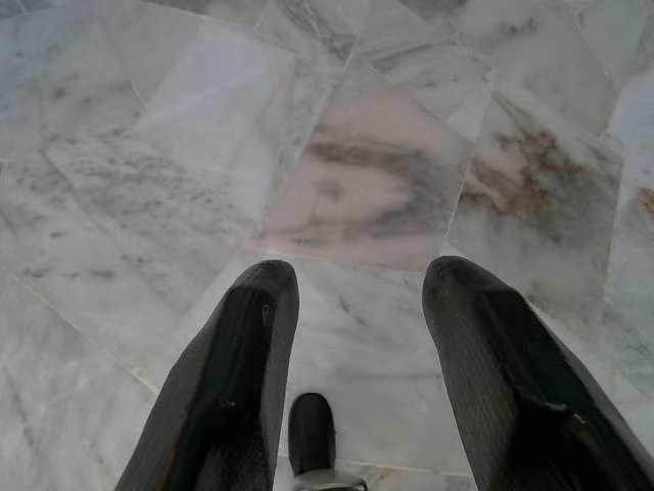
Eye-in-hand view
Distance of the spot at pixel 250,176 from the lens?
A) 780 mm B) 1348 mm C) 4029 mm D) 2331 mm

A) 780 mm

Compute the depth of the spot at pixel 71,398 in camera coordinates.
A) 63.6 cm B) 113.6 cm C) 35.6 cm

A) 63.6 cm

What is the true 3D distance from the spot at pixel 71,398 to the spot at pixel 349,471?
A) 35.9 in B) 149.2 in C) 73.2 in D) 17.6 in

D) 17.6 in

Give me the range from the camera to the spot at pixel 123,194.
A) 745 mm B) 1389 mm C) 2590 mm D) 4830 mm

A) 745 mm

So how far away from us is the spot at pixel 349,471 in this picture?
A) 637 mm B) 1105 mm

A) 637 mm

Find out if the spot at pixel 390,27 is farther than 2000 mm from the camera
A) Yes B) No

B) No

